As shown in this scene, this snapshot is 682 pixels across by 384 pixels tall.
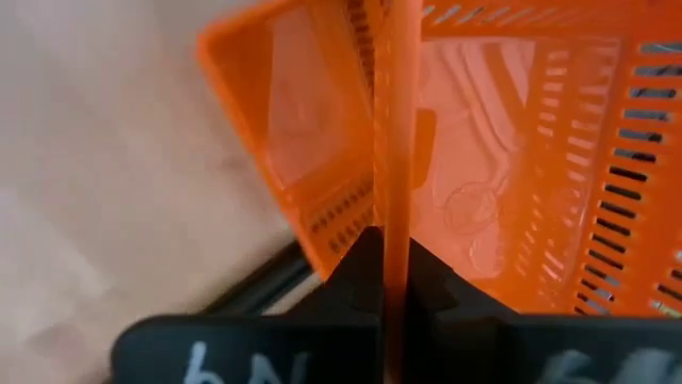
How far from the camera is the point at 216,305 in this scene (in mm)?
208

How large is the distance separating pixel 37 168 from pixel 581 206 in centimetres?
28.4

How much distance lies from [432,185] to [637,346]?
6.96 inches

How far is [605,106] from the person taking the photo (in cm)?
19.5

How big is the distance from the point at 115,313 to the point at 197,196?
0.073 m

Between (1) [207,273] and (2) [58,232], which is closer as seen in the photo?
(2) [58,232]

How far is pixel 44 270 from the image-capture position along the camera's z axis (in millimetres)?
153

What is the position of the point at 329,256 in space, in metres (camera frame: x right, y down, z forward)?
(-0.006, 0.035, 0.189)

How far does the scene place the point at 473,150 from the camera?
21.0cm

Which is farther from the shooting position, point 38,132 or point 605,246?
point 605,246

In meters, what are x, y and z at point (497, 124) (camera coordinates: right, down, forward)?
(0.095, -0.042, 0.208)

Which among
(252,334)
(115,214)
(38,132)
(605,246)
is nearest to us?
(252,334)

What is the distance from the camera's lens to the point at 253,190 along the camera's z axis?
202 millimetres

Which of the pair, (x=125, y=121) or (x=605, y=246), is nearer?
(x=125, y=121)

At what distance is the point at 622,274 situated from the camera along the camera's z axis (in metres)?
0.195

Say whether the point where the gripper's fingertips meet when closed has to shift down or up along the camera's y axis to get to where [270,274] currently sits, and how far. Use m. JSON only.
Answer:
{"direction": "down", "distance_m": 0.033}

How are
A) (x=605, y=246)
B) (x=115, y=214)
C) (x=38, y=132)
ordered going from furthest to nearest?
(x=605, y=246)
(x=115, y=214)
(x=38, y=132)

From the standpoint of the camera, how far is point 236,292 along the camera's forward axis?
21.2cm

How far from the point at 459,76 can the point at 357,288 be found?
0.533 feet

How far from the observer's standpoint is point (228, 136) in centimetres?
18.2

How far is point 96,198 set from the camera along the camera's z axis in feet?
0.512

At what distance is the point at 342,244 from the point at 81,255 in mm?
127

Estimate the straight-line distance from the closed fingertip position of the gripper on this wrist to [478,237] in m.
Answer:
0.144

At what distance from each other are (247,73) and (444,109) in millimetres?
110

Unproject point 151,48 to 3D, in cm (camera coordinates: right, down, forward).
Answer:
(-8.3, -6.3, 15.0)

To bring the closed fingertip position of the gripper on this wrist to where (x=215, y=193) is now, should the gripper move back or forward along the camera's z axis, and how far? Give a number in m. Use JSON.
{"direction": "forward", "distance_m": 0.080}

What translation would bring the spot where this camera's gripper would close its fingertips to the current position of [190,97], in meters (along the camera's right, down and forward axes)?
(-0.083, -0.064, 0.056)
